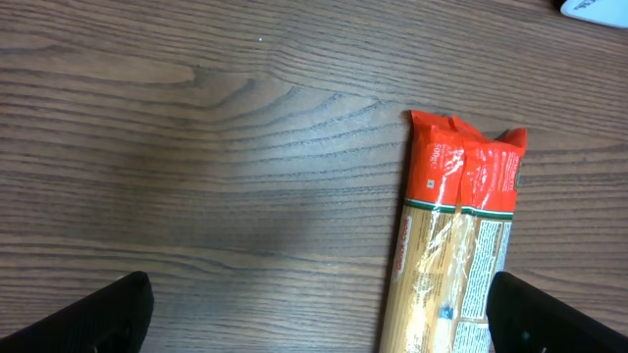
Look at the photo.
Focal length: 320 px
Suppose the planner mirrors the frame horizontally. Which side, left or right, holds the package?
Answer:
Left
In a 1x2 grid whose cells are indexed by increasing x, which cell contains the package, column 0 or column 1?
Answer:
Column 1
